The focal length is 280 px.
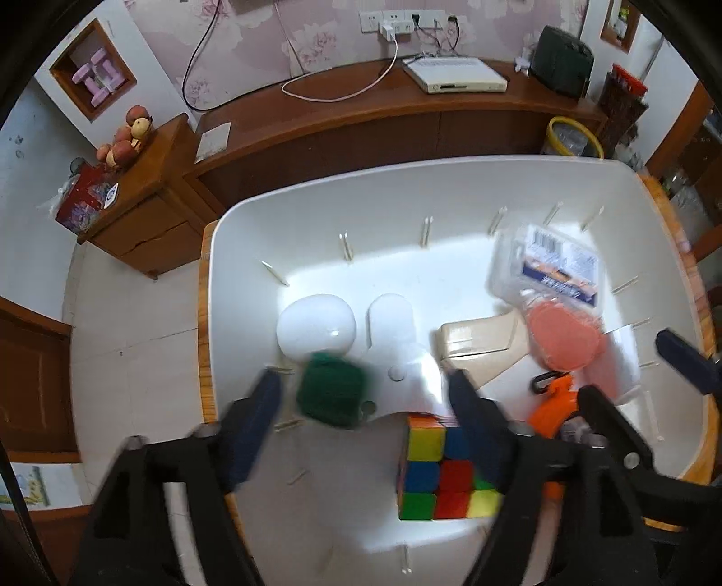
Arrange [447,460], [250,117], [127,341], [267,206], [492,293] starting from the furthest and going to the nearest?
[127,341], [250,117], [492,293], [267,206], [447,460]

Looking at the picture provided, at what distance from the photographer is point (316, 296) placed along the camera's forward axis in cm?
17.9

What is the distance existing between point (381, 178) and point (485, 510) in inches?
7.18

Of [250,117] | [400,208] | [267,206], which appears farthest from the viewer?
[250,117]

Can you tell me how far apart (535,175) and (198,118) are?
46.67 inches

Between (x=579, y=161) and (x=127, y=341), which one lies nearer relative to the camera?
(x=579, y=161)

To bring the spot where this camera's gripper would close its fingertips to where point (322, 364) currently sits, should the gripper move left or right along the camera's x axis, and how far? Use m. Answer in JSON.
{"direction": "left", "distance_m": 0.022}

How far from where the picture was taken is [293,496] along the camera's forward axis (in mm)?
133

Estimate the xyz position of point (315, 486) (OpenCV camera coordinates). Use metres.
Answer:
(-0.032, 0.126, 0.157)

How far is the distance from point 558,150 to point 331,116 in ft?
2.500

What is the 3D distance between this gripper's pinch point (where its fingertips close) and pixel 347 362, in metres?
0.025

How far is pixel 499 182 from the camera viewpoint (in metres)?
0.145

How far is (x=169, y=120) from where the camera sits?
65.7 cm

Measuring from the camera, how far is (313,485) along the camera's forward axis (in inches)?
6.18

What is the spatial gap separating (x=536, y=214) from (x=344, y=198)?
15.3 cm

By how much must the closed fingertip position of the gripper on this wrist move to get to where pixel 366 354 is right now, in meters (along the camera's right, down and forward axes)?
(0.003, -0.003, 0.037)

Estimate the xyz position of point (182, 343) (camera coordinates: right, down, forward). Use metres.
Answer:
(-0.681, 0.158, 0.885)

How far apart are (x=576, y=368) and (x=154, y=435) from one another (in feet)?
4.182

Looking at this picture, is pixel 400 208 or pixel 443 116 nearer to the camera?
pixel 400 208

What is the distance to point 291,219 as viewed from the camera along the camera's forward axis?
150 mm

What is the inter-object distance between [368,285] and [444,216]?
0.071 metres

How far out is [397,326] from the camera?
0.583 feet

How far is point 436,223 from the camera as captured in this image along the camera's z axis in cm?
17.9

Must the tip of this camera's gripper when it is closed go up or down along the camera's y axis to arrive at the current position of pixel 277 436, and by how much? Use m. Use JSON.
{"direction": "down", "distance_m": 0.043}

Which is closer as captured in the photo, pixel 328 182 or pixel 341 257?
pixel 328 182

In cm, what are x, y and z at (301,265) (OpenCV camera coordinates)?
(-4.4, -2.6, 19.7)

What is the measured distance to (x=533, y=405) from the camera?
0.158 m
